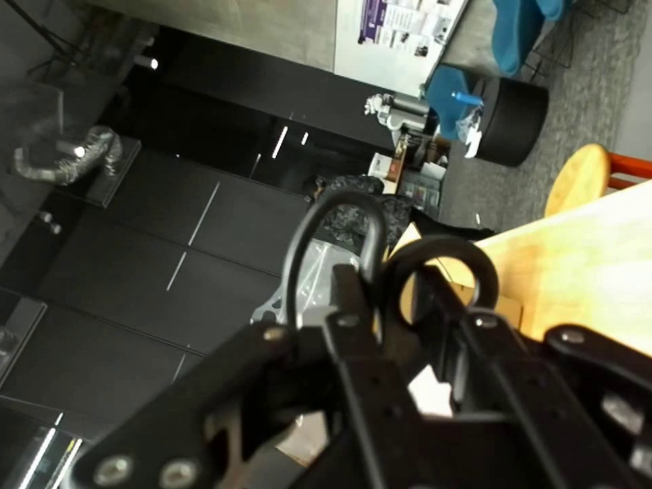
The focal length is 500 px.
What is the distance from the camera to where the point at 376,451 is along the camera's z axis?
0.075 metres

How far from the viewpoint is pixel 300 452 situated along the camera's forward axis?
2.750ft

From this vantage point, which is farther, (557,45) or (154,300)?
(154,300)

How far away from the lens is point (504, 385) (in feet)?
0.318

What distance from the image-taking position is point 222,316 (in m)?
5.410

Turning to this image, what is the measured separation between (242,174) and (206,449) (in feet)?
19.514

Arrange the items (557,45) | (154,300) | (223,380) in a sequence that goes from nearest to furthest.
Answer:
(223,380)
(557,45)
(154,300)

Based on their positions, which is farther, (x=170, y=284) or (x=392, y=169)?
(x=392, y=169)

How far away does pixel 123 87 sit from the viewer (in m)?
5.533

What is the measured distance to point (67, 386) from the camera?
4987 millimetres

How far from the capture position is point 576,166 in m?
1.567

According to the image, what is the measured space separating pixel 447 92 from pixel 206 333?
11.167 ft

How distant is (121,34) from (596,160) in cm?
515.2

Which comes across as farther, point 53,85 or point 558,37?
point 53,85

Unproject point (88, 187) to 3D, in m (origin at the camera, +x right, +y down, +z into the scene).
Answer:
(-2.697, -0.652, 5.520)

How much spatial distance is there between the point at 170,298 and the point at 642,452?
18.367 feet

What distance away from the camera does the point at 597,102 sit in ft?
8.849

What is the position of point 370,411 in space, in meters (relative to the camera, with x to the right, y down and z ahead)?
(0.008, 0.029, 0.087)

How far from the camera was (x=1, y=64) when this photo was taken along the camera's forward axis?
3689 mm

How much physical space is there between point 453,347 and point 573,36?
3729 mm

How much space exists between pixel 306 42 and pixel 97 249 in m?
3.158

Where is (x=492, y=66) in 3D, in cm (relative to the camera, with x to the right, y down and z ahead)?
(133.7, -143.8, 411.0)

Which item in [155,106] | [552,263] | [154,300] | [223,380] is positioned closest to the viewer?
[223,380]
